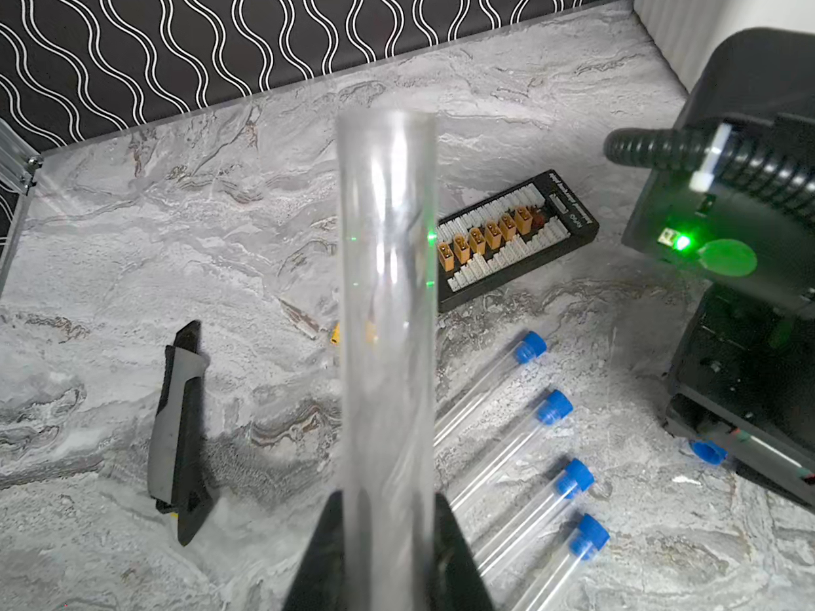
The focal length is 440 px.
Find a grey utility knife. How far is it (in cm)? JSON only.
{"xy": [183, 427], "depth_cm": 31.0}
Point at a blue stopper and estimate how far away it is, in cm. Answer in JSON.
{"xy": [554, 406], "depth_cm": 28.9}
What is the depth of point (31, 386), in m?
0.363
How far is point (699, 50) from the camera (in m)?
0.392
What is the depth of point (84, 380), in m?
0.359
